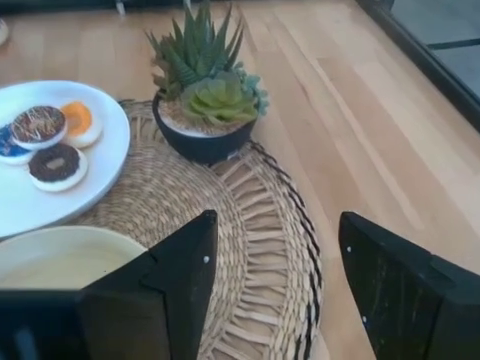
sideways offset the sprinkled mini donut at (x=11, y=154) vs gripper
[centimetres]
Left by 23.8 centimetres
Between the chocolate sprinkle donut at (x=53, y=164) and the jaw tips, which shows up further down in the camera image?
The jaw tips
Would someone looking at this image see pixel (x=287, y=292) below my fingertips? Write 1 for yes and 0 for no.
1
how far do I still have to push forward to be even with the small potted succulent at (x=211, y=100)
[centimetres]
20.1 centimetres
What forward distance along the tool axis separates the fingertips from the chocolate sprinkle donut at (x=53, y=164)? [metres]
0.191 metres
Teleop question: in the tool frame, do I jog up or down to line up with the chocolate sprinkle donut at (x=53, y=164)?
Down
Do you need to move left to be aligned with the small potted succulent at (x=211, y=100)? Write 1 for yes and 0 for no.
1
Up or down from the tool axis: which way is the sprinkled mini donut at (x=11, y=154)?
Down
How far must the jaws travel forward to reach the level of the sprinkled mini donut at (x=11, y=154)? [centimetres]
19.8 centimetres
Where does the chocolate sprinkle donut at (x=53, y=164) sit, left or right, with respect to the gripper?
Left
